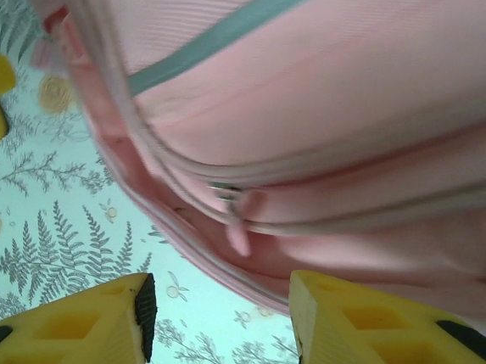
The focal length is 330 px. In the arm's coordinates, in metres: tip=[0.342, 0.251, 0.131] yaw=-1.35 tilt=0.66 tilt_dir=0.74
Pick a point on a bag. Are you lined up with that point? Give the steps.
Bag: at (285, 109)
Where the gripper would land if lowered straight down: (289, 241)
Gap right in the image ≈ 0.016 m
Gap up in the image ≈ 0.057 m
Image right, in the arm's axes = (cos(yaw), sin(yaw)) = (cos(-1.35), sin(-1.35)) = (0.219, -0.976)
Image up, in the arm's axes = (-sin(yaw), cos(yaw)) = (0.976, 0.219)
Move = gap right · image right + gap up · image up = 0.016 · (0.219, -0.976) + 0.057 · (0.976, 0.219) = (0.059, -0.003) m
New position = tip + move = (0.342, 0.251) + (0.059, -0.003) = (0.401, 0.248) m
Length of the move = √(0.059² + (-0.003)²) = 0.059 m
Lined up (within 0.02 m)? 0.059 ≥ 0.02, so no
